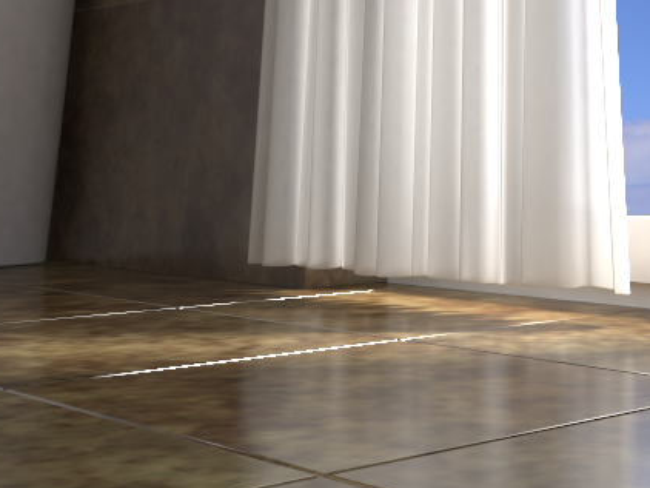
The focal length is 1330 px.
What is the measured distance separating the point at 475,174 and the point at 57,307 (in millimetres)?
438

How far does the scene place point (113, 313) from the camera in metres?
1.36

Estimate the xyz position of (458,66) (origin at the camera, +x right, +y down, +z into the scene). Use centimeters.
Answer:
(13, -17, 131)

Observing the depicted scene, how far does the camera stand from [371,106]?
1.39 metres

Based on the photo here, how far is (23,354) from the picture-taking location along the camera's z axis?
109 cm

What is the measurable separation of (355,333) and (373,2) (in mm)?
372

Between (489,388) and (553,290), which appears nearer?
(489,388)

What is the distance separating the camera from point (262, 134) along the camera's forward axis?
5.05 ft

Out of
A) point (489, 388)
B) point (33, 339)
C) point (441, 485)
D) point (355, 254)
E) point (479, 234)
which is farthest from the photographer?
point (355, 254)

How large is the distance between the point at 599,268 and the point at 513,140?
14 cm

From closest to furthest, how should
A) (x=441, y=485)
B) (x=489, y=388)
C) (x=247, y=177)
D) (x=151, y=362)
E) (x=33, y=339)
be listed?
(x=441, y=485) < (x=489, y=388) < (x=151, y=362) < (x=33, y=339) < (x=247, y=177)

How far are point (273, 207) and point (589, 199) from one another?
0.41 m

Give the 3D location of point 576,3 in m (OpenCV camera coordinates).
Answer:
(0.23, -0.21, 1.21)

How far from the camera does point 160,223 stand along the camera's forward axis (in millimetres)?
1820

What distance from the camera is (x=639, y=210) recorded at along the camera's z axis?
50.4 ft

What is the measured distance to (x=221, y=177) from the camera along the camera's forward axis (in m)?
1.71

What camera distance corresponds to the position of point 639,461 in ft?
2.24

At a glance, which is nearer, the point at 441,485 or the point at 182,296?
the point at 441,485

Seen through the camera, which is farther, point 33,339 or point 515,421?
point 33,339

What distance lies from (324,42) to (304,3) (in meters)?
0.08

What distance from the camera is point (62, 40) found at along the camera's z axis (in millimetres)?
1922

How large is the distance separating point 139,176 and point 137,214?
49mm

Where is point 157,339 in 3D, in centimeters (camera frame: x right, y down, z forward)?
(-13, 7, 117)
